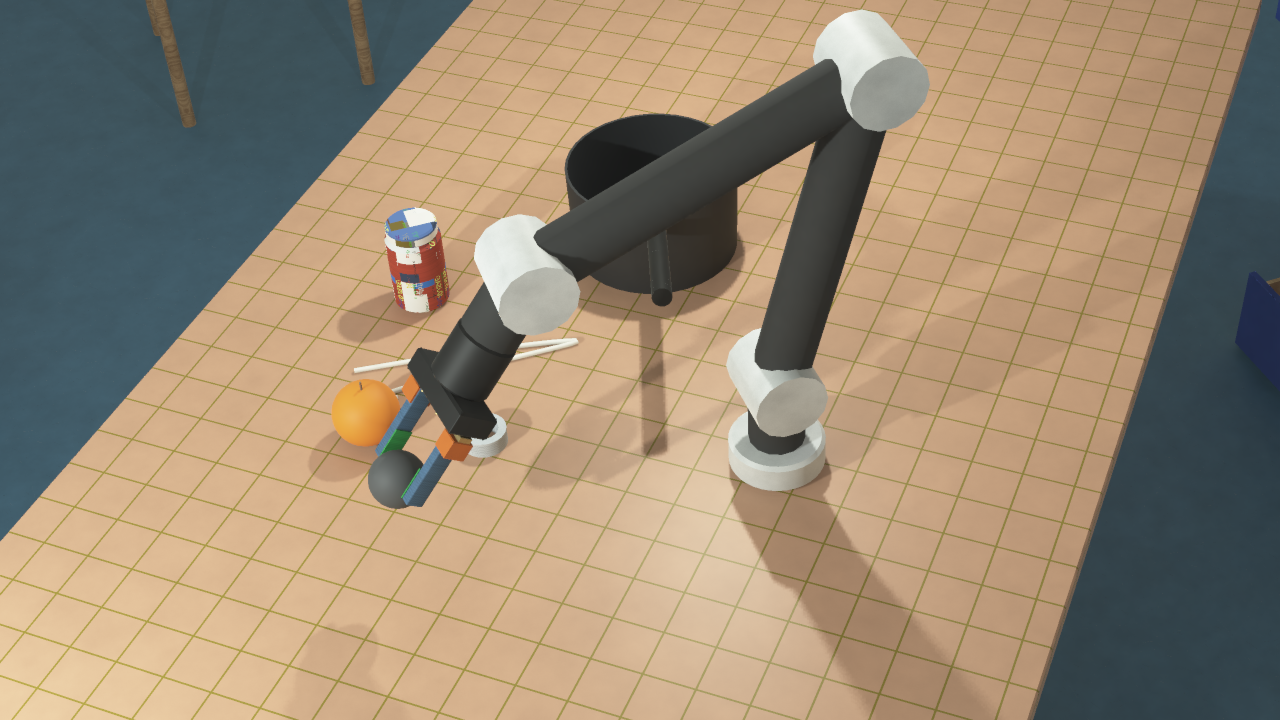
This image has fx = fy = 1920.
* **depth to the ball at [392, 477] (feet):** 5.9
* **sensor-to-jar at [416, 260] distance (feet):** 7.0
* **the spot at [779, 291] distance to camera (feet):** 6.1
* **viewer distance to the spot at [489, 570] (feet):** 6.2
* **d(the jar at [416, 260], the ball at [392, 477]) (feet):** 1.3
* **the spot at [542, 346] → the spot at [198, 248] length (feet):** 5.5
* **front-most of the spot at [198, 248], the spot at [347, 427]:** spot at [347, 427]
